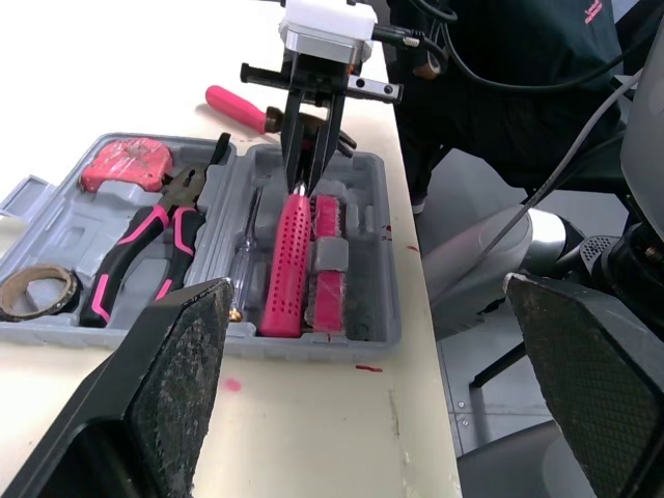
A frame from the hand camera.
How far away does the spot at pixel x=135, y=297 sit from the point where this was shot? 25.0 cm
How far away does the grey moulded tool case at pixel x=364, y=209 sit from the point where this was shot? 32.0 cm
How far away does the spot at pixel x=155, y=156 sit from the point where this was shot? 33.7 cm
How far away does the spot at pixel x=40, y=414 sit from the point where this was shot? 20.6 cm
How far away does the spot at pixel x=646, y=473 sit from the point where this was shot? 6.0 cm
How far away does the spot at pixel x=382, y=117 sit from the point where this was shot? 44.8 cm
